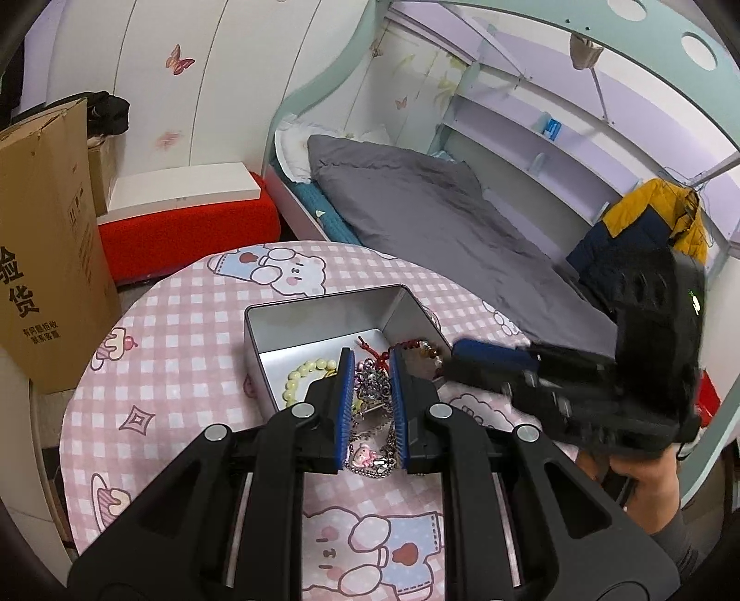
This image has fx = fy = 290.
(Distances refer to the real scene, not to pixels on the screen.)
What's the distance between the spot at (275, 127) and the spot at (489, 470)?
roughly 139 centimetres
What's the depth to the spot at (584, 118)?
roughly 104 centimetres
Checking: how far is the spot at (275, 127) from my camera right now?
roughly 112 centimetres
How much distance separates the camera from the spot at (563, 269)?
roughly 125 centimetres
Depth estimate for the spot at (260, 232), please.
roughly 111 centimetres
Please tell me the depth of the spot at (489, 470) as seen from the camera.
roughly 5 centimetres
